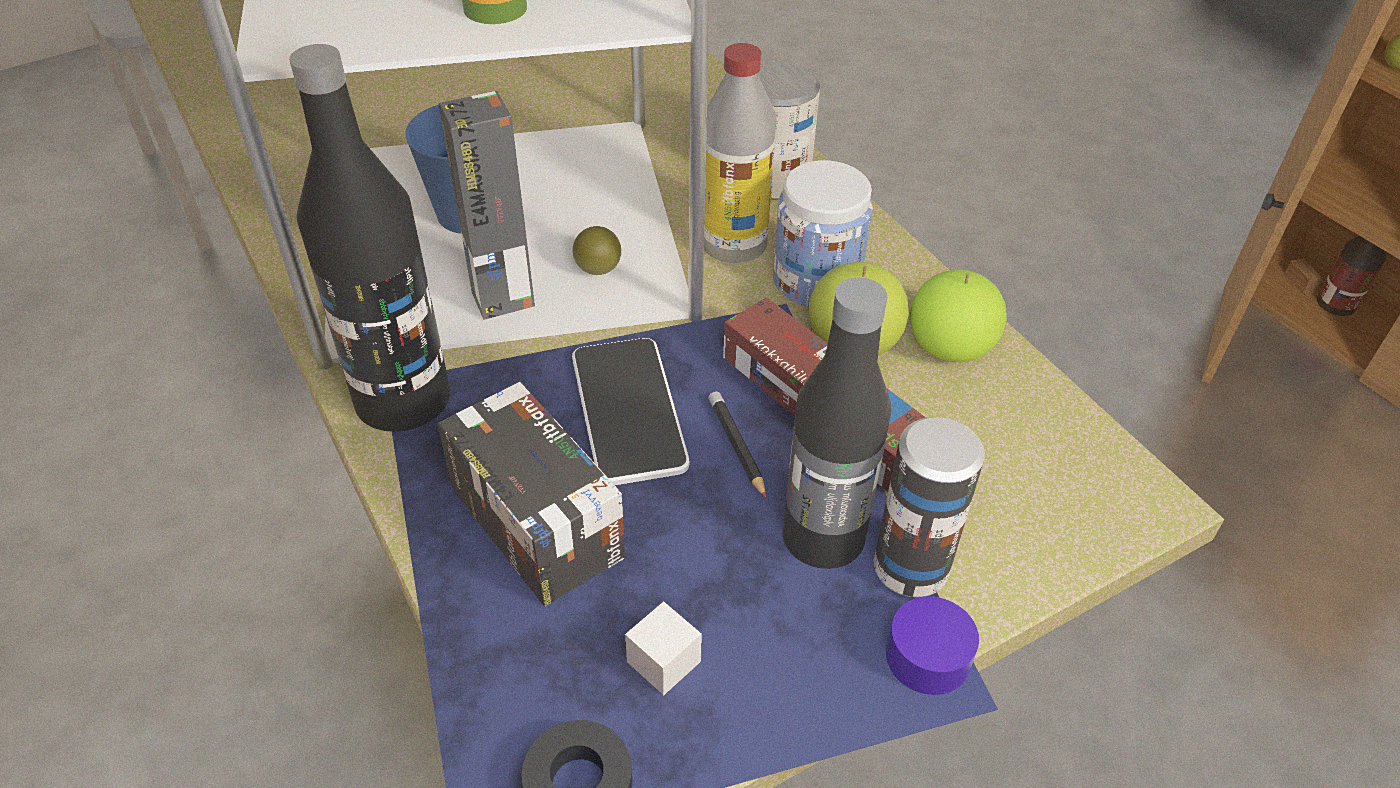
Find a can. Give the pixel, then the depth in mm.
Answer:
(927, 505), 707 mm

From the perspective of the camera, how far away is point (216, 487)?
5.953ft

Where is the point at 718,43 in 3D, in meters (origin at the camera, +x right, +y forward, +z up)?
(0.045, 2.783, 0.859)

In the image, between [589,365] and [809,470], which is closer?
[809,470]

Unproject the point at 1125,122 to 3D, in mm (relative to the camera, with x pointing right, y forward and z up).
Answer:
(963, 2569, 614)

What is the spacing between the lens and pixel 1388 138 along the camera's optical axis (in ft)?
6.571

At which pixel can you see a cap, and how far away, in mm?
[932, 645], 725 mm

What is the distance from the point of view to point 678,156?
114.0 cm

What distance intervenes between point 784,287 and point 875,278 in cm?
10.5

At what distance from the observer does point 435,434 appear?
0.881 m

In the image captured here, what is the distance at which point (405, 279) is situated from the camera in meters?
0.790

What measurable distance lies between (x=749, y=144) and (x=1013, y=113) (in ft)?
6.022

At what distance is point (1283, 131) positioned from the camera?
2.553m

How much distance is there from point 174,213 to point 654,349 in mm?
1732

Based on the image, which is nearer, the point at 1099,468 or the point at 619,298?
the point at 1099,468

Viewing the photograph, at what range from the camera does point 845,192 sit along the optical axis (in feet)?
3.042

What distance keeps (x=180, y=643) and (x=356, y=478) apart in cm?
95.5

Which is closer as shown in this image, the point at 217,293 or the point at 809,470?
the point at 809,470

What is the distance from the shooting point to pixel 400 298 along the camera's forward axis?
0.796m
